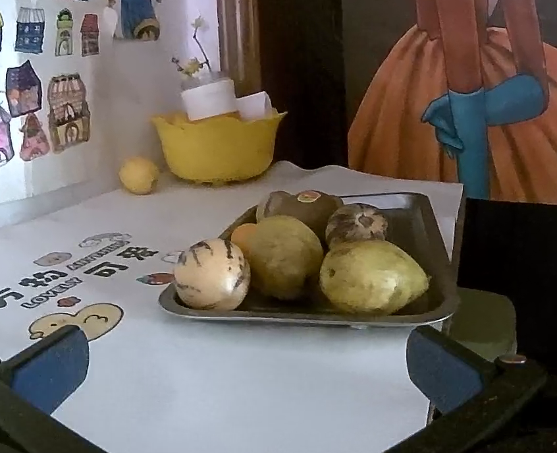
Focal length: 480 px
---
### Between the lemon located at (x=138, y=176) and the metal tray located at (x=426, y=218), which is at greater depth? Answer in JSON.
{"result": "lemon"}

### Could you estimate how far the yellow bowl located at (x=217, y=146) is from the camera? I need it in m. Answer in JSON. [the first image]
{"result_m": 0.691}

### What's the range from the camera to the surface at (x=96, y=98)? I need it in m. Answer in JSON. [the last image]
{"result_m": 0.654}

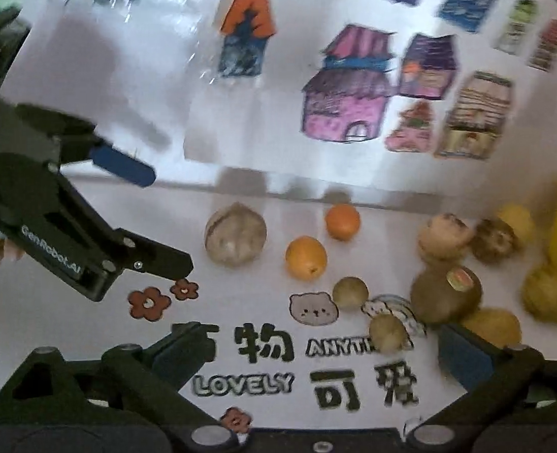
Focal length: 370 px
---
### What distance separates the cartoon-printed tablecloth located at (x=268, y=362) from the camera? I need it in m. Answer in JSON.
{"result_m": 0.244}

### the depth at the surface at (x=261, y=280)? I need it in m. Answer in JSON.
{"result_m": 0.301}

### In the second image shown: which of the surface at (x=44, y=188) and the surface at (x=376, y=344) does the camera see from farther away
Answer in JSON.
{"result": "surface at (x=376, y=344)"}

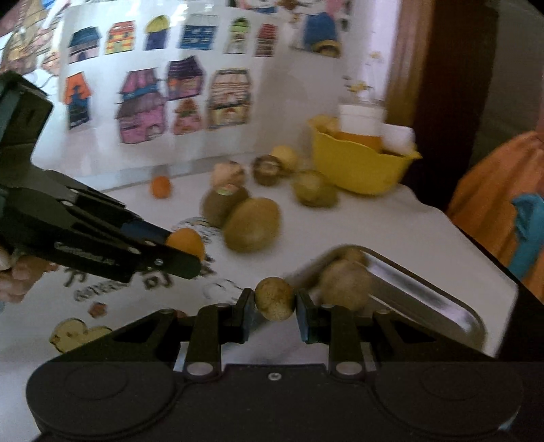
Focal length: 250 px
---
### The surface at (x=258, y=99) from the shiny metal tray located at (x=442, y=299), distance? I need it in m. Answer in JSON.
{"result_m": 0.399}

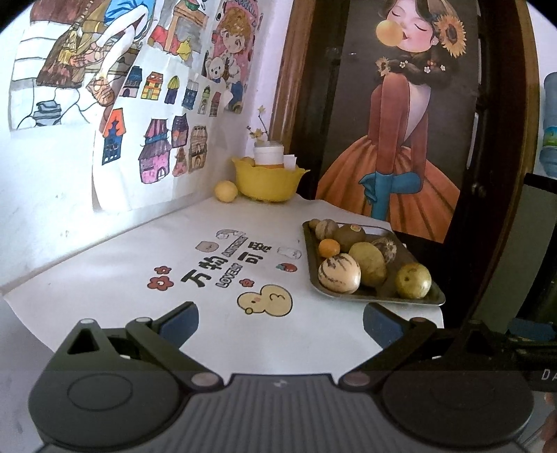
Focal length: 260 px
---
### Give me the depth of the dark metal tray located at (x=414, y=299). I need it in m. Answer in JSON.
{"result_m": 0.305}

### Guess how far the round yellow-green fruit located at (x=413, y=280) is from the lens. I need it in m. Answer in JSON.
{"result_m": 0.301}

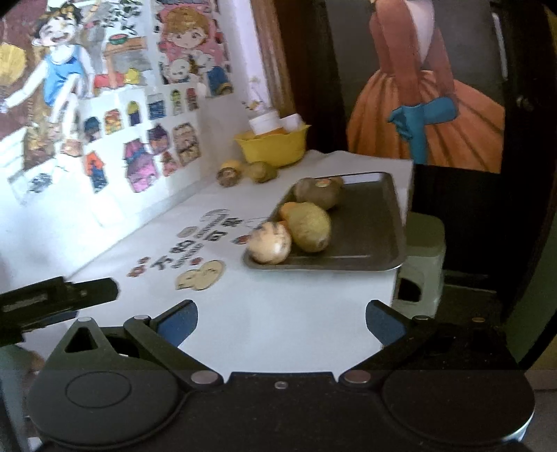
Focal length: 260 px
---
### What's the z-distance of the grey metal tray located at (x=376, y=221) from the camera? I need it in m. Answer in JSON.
{"result_m": 0.366}

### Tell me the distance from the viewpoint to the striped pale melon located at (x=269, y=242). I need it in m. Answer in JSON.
{"result_m": 0.309}

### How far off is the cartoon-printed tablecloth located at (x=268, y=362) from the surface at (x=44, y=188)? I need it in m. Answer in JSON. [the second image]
{"result_m": 0.175}

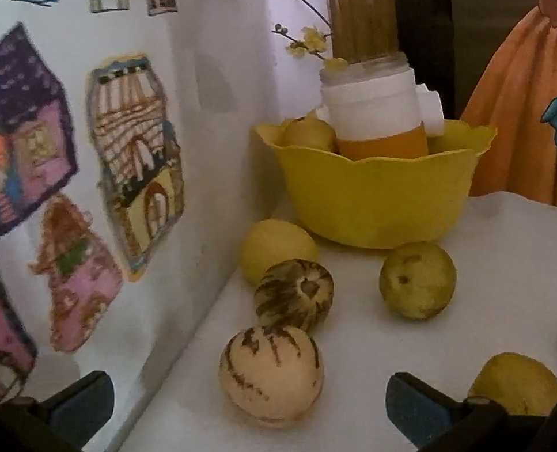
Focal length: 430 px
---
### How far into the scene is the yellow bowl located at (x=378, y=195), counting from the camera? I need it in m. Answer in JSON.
{"result_m": 0.314}

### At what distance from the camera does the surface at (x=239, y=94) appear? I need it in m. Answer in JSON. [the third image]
{"result_m": 0.364}

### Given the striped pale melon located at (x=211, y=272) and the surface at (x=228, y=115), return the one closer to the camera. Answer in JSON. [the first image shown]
{"result": "striped pale melon located at (x=211, y=272)"}

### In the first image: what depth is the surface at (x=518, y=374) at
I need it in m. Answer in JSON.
{"result_m": 0.083}

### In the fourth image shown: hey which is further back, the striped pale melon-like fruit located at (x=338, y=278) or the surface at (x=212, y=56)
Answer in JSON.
{"result": "surface at (x=212, y=56)"}

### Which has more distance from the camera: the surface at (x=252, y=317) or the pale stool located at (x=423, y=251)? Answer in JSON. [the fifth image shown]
{"result": "pale stool located at (x=423, y=251)"}

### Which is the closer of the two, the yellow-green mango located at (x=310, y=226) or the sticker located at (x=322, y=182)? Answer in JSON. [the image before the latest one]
{"result": "yellow-green mango"}

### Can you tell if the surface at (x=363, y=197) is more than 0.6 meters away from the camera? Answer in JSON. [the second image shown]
{"result": false}

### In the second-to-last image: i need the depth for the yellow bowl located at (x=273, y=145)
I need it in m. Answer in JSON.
{"result_m": 0.621}

